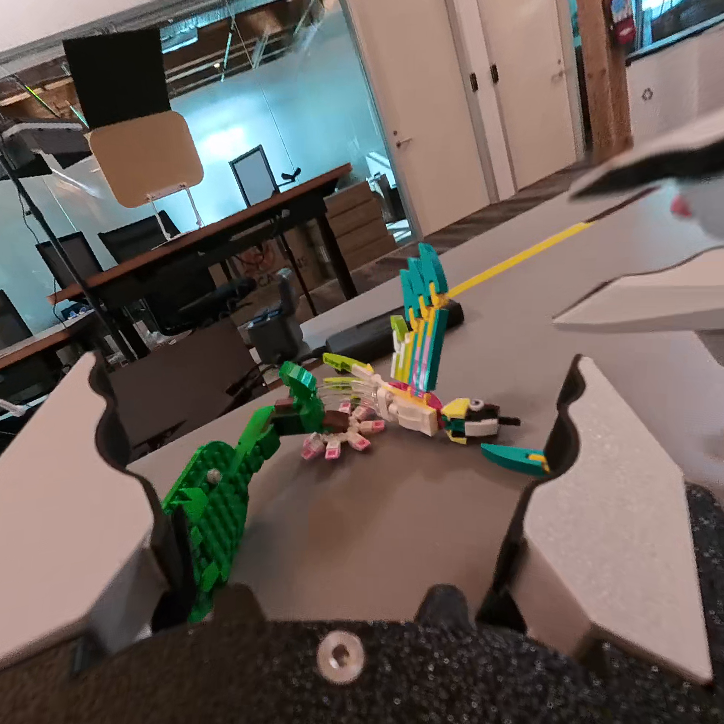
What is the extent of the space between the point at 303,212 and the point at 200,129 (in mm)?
2411

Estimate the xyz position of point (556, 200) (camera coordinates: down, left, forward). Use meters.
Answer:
(-0.249, -0.300, 0.670)

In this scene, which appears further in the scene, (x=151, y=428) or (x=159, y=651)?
(x=151, y=428)

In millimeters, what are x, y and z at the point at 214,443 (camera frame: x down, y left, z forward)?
(46, 83, 217)

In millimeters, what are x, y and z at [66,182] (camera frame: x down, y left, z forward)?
(-1358, 2282, 3008)

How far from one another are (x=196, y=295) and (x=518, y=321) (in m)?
2.399

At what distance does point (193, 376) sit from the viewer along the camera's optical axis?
485 millimetres

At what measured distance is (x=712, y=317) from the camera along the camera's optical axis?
0.136m

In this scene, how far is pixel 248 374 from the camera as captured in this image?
1.606 feet

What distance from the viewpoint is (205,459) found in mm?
206

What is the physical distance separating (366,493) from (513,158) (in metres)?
5.024

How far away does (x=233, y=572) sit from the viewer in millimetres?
209

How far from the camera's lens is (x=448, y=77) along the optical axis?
3993mm

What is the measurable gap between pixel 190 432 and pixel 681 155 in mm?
395

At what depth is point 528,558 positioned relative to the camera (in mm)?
68

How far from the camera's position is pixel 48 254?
1.957m

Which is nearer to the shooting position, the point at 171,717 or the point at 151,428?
the point at 171,717

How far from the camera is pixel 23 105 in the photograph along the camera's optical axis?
322.1cm

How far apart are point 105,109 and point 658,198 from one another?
56.96 inches

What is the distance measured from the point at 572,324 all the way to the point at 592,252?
316mm
